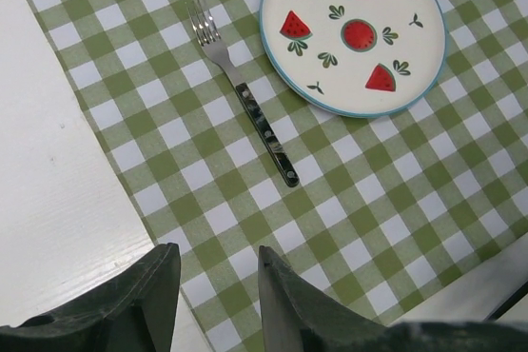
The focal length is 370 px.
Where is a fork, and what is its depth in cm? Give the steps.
Location: (212, 45)
Edge pixels: (191, 2), (288, 185)
Size in pixels = sqrt((288 - 191)^2 + (185 - 2)^2) = 207 px
True size: about 22.3 cm
Distance = focal length * true size / size in pixels = 370 * 22.3 / 207 = 39.9 cm
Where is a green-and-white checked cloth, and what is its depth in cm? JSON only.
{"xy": [411, 196], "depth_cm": 38.2}
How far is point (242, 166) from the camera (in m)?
0.37
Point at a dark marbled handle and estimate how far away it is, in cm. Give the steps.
Location: (283, 163)
Edge pixels: (239, 84), (295, 185)
Size in pixels = sqrt((295 - 239)^2 + (185 - 84)^2) = 115 px
True size: about 11.7 cm
Distance = focal length * true size / size in pixels = 370 * 11.7 / 115 = 37.6 cm
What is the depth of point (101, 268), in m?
0.34
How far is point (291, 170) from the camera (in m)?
0.37
